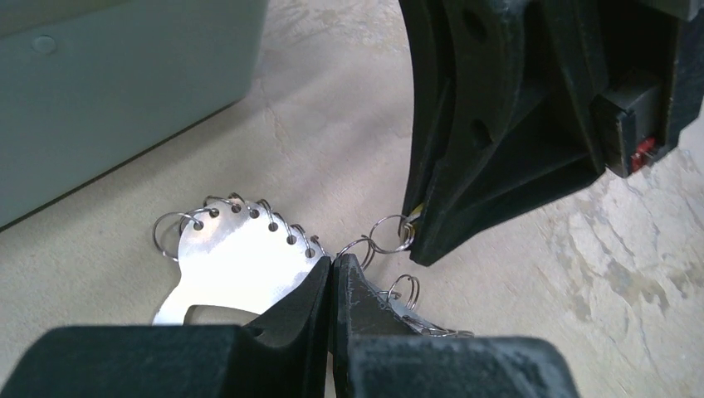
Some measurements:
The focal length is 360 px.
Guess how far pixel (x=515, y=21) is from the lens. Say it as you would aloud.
Seven centimetres
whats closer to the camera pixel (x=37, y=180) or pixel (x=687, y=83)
Pixel (x=687, y=83)
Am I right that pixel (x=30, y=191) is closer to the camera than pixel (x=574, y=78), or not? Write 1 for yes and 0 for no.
0
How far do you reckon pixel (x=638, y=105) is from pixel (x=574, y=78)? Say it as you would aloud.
Two centimetres
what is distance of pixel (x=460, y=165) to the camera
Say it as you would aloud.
Eleven centimetres
